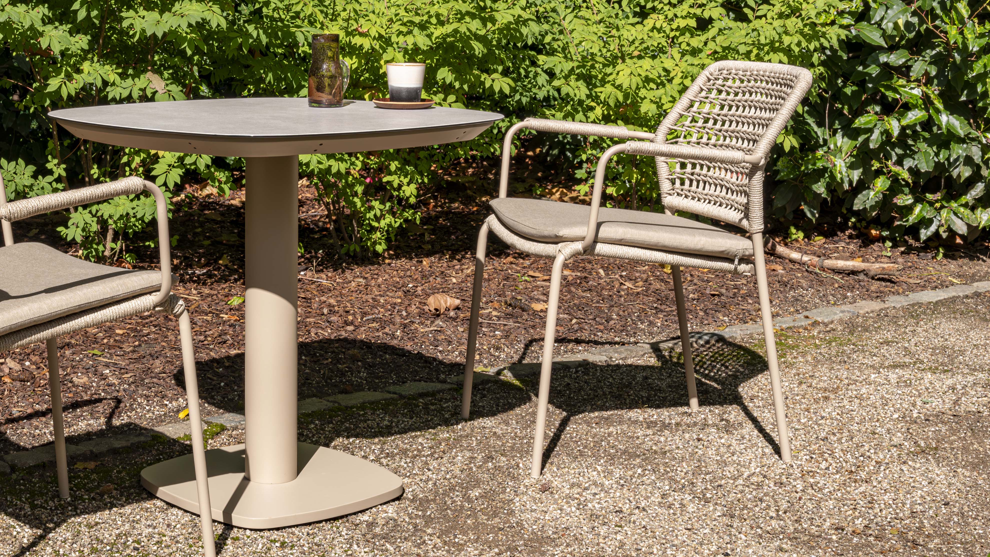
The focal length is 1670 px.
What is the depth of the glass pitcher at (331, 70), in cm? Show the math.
Edge pixels: (329, 32), (329, 107)
Real span: about 15.6 cm
Span in pixels = 107 - 32 = 75 px
Distance from the camera = focal length * real span / span in pixels = 1670 * 15.6 / 75 = 347.4 cm
